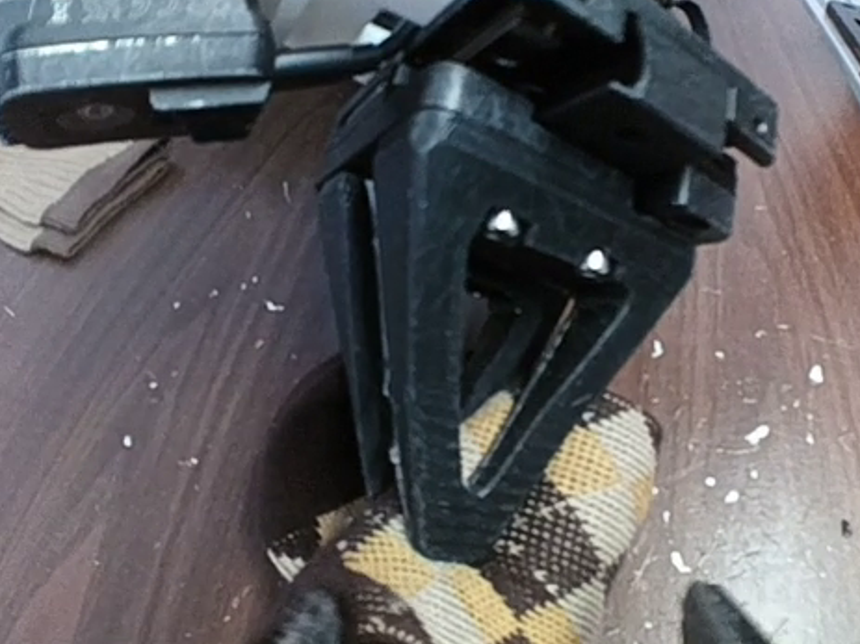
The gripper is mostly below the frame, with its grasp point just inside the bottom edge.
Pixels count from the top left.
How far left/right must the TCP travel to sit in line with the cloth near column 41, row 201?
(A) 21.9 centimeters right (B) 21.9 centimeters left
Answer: (B)
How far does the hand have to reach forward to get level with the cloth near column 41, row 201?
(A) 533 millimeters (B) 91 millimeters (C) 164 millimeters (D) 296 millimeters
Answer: (C)
